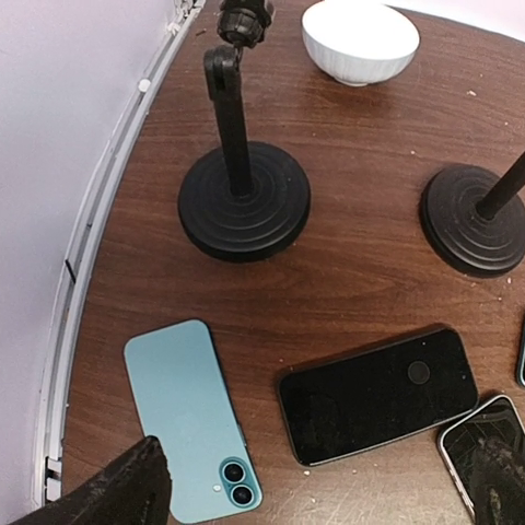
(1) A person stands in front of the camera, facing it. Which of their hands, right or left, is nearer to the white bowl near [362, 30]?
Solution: left
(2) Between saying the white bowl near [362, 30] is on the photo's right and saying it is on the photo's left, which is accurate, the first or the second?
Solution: the first
